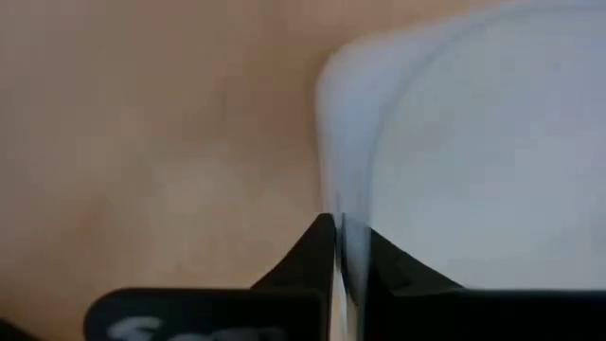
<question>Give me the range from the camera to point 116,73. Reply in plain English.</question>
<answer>In camera coordinates, point 116,73 has a depth of 4.8 inches.</answer>
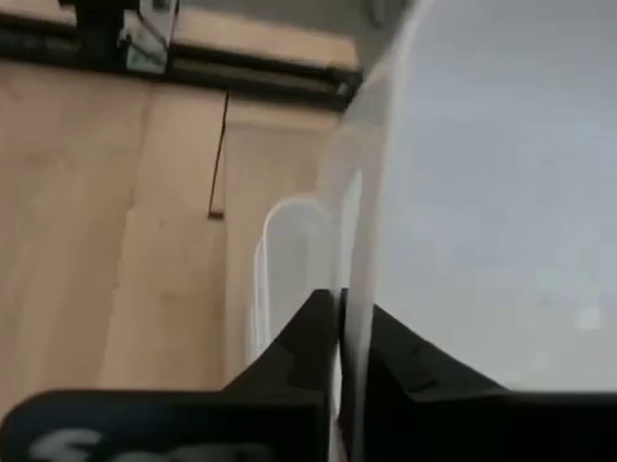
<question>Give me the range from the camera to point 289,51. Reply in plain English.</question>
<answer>In camera coordinates, point 289,51 has a depth of 26.3 inches.</answer>
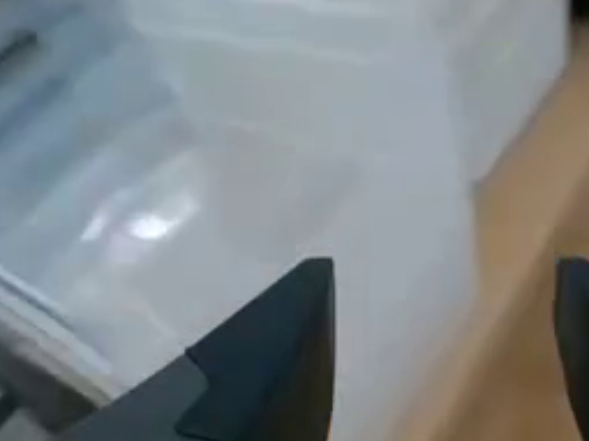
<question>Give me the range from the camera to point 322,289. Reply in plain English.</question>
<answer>In camera coordinates, point 322,289 has a depth of 3.7 inches.</answer>
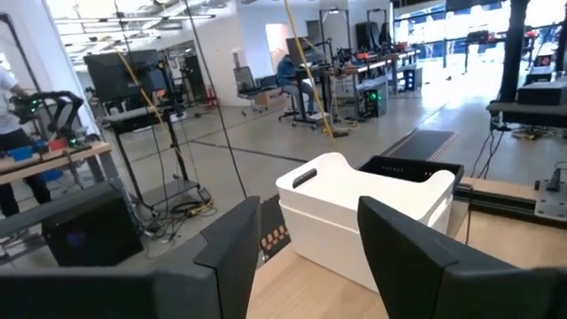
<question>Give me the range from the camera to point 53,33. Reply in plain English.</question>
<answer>In camera coordinates, point 53,33 has a depth of 138.4 inches.</answer>
